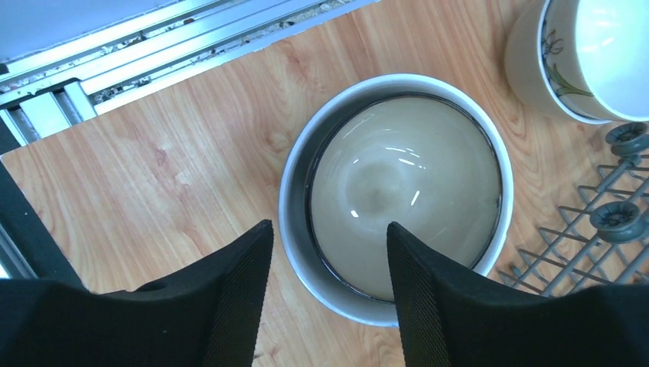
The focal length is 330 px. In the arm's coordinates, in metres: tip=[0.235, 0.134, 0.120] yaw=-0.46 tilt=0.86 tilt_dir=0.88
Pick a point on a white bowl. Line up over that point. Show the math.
White bowl: at (595, 30)
Going straight down, the gripper lands at: (311, 215)
Error right in the image ≈ 0.229 m
Error up in the image ≈ 0.140 m
Image right, in the arm's axes = (cos(yaw), sin(yaw)) = (cos(-0.46), sin(-0.46)) = (0.896, -0.444)
Image up, in the arm's axes = (-sin(yaw), cos(yaw)) = (0.444, 0.896)
Move = error right × image right + error up × image up = 0.229 × (0.896, -0.444) + 0.140 × (0.444, 0.896) = (0.267, 0.024) m
New position = tip + move = (0.235, 0.134) + (0.267, 0.024) = (0.502, 0.158) m
Distance to move = √(0.267² + 0.024²) = 0.268 m
Lined up before moving (within 0.02 m)? 0.268 ≥ 0.02, so no
